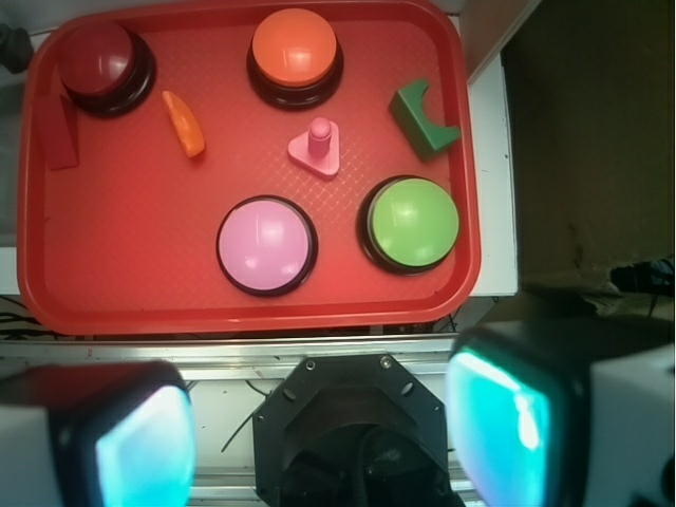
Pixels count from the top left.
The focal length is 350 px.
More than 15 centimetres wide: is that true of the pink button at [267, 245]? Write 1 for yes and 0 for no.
0
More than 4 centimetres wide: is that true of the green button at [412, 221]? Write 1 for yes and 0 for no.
1
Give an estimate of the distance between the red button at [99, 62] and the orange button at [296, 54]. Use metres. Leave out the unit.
0.164
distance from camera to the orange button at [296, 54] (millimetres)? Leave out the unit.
274
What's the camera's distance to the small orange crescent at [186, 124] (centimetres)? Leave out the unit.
28.5
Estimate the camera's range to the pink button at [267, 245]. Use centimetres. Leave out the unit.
26.3
